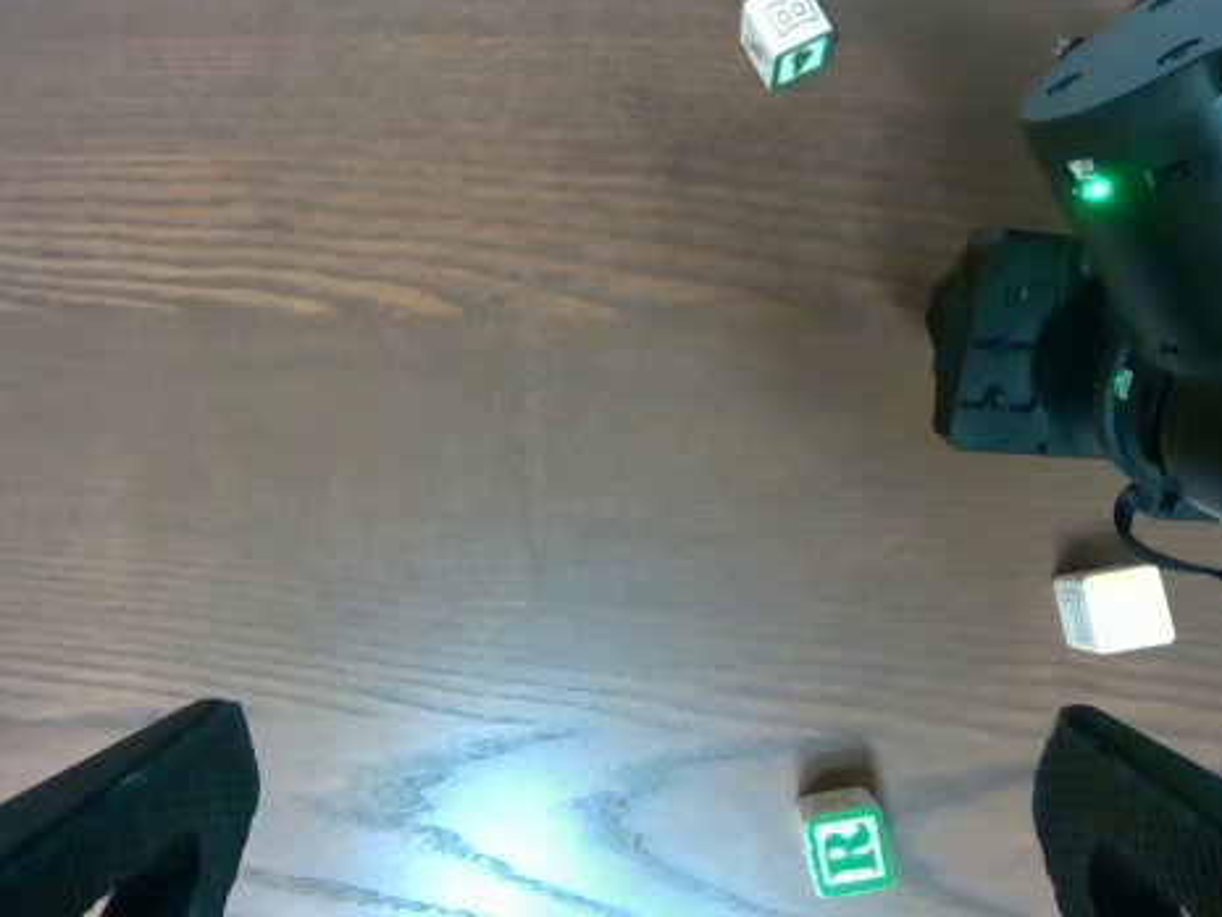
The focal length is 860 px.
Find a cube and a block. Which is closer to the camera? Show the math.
Cube: pixel (784, 24), depth ≈ 37.2 cm
Block: pixel (1112, 600), depth ≈ 32.8 cm
Depths: 32.8 < 37.2
Closer: block
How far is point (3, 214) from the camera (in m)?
0.416
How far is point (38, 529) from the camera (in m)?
0.390
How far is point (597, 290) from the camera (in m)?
0.391
